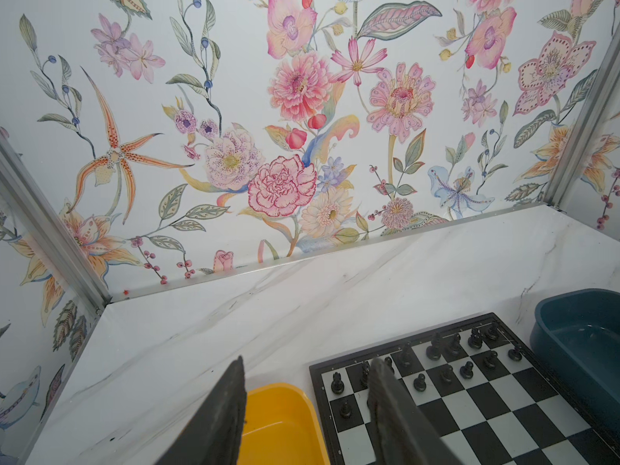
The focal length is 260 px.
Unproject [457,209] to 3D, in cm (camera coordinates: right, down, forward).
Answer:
(40.9, -6.2, 72.8)

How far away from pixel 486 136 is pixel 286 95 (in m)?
0.495

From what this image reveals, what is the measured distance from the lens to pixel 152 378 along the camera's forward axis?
0.421 meters

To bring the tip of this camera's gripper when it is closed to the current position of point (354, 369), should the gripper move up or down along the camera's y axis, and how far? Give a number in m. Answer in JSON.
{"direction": "down", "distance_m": 0.138}

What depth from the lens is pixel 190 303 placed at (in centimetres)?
54.0

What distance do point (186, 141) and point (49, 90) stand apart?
20.2 centimetres

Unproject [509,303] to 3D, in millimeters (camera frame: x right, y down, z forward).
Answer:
(358, 119, 476)

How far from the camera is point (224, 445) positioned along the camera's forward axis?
7.5 cm

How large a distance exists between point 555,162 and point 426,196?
1.221 feet

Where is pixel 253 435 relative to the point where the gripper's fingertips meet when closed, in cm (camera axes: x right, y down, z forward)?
(-7.3, 19.8, 25.0)

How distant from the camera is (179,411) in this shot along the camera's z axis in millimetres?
379

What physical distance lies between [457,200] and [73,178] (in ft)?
2.847

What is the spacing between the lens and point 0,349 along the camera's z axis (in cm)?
39.0

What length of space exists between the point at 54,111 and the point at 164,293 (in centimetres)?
35.9

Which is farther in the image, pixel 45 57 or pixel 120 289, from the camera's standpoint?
pixel 120 289

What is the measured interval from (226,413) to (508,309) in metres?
0.547

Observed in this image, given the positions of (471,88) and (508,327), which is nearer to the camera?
(508,327)

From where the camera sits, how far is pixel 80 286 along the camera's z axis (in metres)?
0.545

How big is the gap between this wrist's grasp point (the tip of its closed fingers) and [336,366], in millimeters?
328

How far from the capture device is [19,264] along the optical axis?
0.438 metres

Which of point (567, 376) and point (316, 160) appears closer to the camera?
point (567, 376)

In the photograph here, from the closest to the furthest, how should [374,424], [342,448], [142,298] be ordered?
[374,424] < [342,448] < [142,298]

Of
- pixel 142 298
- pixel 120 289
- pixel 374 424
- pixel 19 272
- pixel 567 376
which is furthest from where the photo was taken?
pixel 120 289

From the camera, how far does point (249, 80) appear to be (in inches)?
18.18

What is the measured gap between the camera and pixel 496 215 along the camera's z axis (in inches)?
27.36

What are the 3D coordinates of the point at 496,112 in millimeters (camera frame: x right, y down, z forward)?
(433, -262, 606)

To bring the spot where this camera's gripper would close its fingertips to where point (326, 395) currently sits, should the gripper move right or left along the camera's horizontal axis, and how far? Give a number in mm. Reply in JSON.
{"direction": "right", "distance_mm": 23}
